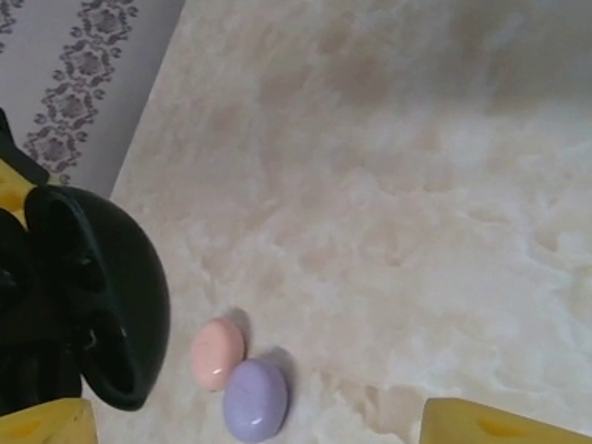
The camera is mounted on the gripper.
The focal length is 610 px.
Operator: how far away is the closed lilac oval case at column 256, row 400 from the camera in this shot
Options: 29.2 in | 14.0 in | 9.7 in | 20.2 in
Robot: 14.0 in
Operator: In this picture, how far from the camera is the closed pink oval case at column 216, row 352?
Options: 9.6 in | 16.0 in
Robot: 16.0 in
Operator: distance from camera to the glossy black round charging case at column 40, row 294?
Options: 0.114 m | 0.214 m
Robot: 0.114 m
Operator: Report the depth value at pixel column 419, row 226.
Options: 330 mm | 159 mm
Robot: 330 mm
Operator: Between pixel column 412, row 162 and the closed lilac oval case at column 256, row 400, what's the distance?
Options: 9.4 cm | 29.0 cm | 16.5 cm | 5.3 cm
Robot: 16.5 cm
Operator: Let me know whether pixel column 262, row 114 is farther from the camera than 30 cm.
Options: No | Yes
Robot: Yes
